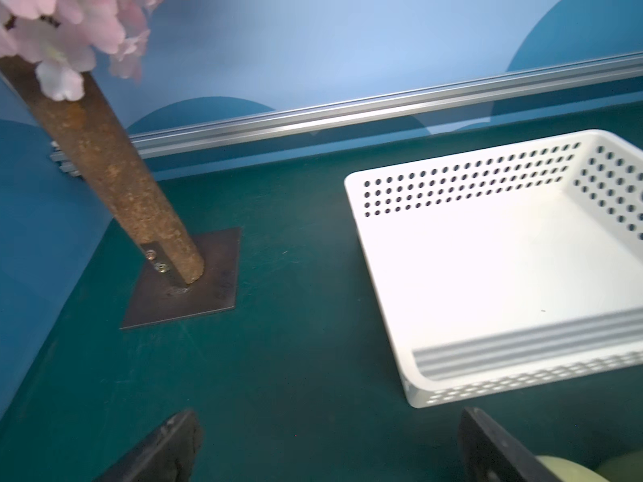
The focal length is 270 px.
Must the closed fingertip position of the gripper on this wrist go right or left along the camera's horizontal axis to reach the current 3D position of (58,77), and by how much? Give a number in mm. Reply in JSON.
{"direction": "left", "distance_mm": 164}

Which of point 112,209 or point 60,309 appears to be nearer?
point 112,209

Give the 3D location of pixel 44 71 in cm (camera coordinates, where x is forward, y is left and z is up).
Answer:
(17.4, 16.5, 9.5)

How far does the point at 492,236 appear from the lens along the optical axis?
339 mm

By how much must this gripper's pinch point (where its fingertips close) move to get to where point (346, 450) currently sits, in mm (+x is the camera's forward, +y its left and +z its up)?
(126, -18, -109)

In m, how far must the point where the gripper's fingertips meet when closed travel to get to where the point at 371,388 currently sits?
0.176

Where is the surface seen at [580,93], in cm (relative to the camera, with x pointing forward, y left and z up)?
(51.0, -49.1, 26.1)

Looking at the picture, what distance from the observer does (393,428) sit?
223 mm

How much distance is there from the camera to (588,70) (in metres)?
0.459

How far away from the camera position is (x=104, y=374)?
0.957 feet

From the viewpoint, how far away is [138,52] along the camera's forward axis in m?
0.213

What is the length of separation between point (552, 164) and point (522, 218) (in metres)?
0.089

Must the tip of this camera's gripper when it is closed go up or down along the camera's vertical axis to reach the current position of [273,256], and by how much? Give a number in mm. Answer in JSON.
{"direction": "up", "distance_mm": 35}

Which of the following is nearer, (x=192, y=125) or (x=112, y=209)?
(x=112, y=209)

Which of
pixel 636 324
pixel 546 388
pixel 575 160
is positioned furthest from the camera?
pixel 575 160

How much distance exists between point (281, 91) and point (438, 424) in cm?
50.0

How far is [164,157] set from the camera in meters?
0.515

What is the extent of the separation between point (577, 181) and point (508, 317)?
0.240 metres

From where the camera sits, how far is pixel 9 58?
189mm

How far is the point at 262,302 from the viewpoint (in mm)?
324

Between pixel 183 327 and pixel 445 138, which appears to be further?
pixel 445 138

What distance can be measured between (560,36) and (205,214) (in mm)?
650

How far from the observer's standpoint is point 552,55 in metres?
0.471

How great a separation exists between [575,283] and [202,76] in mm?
583

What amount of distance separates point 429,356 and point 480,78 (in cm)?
47.2

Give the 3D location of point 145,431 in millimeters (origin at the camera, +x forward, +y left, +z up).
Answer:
(249, 165, -167)

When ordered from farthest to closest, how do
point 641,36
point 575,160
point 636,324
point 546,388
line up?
point 641,36, point 575,160, point 636,324, point 546,388
